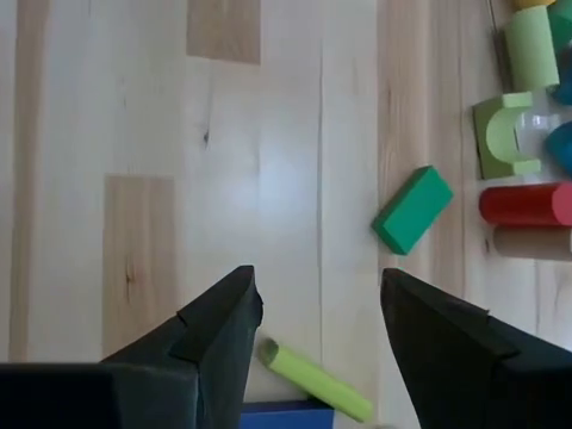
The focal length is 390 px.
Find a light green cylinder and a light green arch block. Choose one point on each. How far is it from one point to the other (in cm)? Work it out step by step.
Light green cylinder: at (529, 35), depth ≈ 29.3 cm
Light green arch block: at (505, 162), depth ≈ 28.5 cm
Gap in the image plane ≈ 10.2 cm
Depth gap = 29.3 - 28.5 = 0.8 cm
Straight-line distance = √(gap in the image plane² + depth gap²) = √(10.2² + 0.8²) = 10.2 cm
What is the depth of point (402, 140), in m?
0.282
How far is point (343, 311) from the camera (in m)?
0.262
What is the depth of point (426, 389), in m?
0.080
